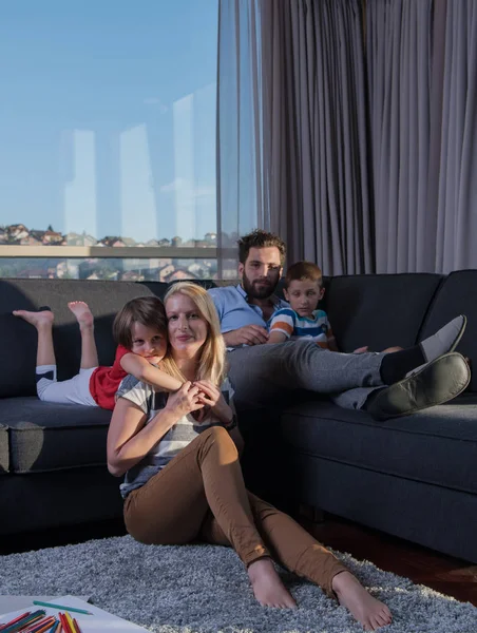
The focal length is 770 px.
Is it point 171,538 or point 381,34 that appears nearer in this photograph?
point 171,538

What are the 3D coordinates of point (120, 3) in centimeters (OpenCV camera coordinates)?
(-66, -177, 433)

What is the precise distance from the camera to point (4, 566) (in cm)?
203

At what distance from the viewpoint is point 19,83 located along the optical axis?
13.4 feet

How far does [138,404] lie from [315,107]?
117 inches

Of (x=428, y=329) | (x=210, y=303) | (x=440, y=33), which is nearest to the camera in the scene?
(x=210, y=303)

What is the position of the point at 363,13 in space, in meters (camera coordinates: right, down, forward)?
(0.76, -1.84, 4.65)

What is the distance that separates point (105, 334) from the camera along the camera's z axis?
289 centimetres

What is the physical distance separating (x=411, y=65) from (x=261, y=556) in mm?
3208

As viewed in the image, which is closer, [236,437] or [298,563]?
[298,563]

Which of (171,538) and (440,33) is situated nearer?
(171,538)

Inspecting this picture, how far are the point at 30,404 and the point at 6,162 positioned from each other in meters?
1.93

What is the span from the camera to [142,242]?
4.32m

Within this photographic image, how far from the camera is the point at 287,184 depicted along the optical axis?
4625 millimetres

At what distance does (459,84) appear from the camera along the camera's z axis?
3822 mm

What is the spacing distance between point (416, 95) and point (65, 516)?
3.03 metres

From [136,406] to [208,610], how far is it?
605 mm

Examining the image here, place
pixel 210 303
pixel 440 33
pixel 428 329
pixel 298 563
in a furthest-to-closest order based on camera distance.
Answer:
pixel 440 33
pixel 428 329
pixel 210 303
pixel 298 563

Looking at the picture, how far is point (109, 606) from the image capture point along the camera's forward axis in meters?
1.75

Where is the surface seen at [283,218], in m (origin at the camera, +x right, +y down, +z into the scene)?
(0.27, -0.58, 4.54)

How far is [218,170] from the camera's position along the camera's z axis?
171 inches

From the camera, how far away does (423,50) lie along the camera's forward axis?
411 centimetres

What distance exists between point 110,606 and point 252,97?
3282 millimetres
